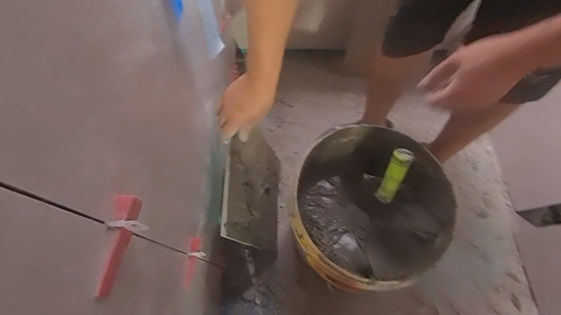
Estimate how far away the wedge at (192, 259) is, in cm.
44.9
